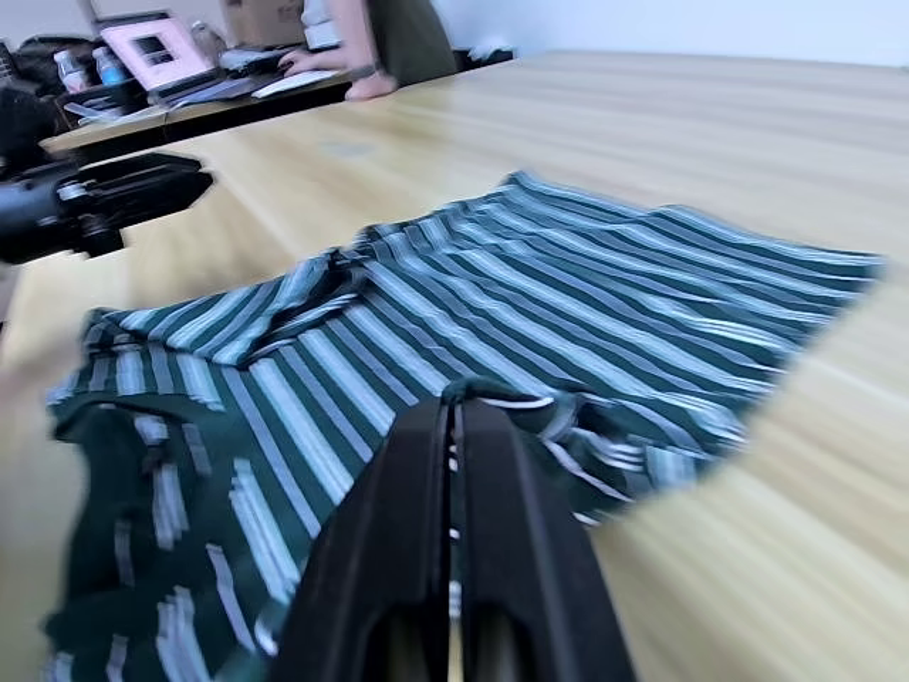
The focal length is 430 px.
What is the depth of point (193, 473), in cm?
20.4
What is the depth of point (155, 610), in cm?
16.5
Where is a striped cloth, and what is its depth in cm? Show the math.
Position in the image: (627, 330)
Edge pixels: (77, 526), (879, 264)
Size in pixels = √((879 − 77)² + (526 − 264)²) = 844 px
Actual size ≈ 43.1 cm
Depth = focal length × actual size ÷ size in pixels = 430 × 43.1 ÷ 844 = 22.0 cm
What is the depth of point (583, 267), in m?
0.284
